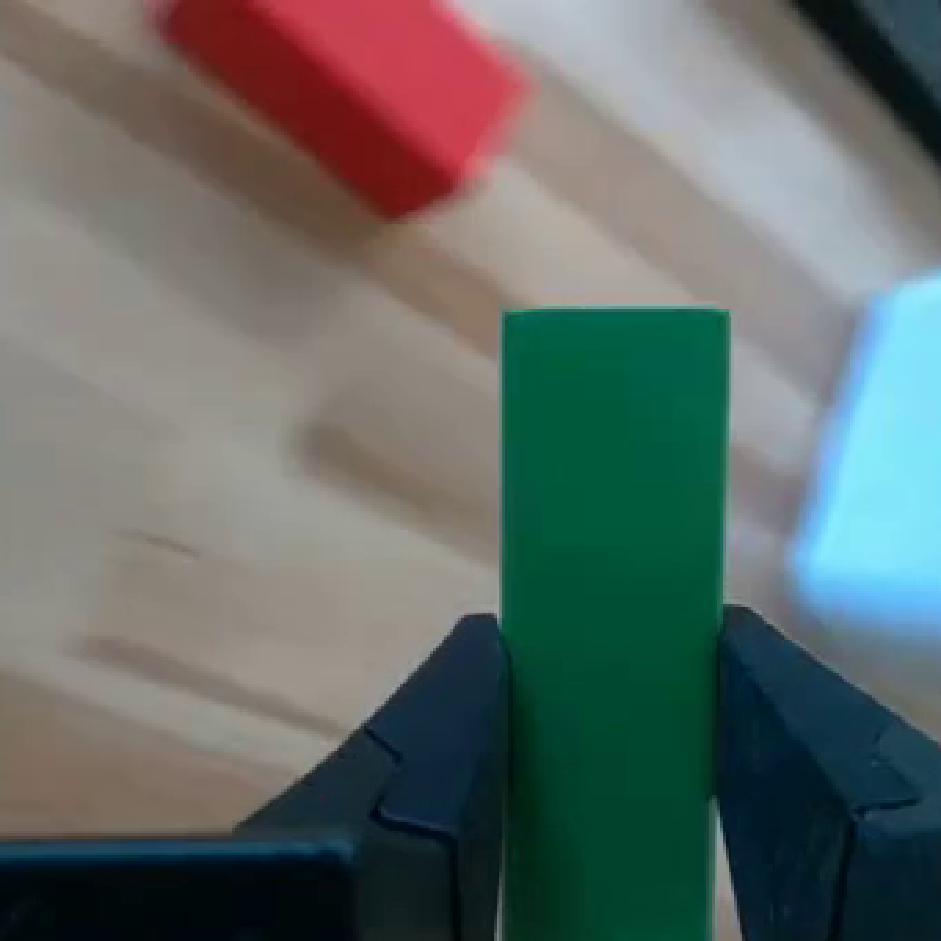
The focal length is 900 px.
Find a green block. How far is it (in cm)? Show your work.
Location: (616, 373)
Endpoints: (506, 637), (716, 637)
Apparent size = 716 - 506 = 210 px
True size: about 2.2 cm
Distance from the camera = focal length * true size / apparent size = 900 * 2.2 / 210 = 9.4 cm
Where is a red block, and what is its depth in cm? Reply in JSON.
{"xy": [371, 73], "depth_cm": 16.0}
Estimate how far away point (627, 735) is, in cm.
9.5
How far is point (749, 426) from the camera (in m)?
0.257
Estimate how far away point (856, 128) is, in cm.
28.1
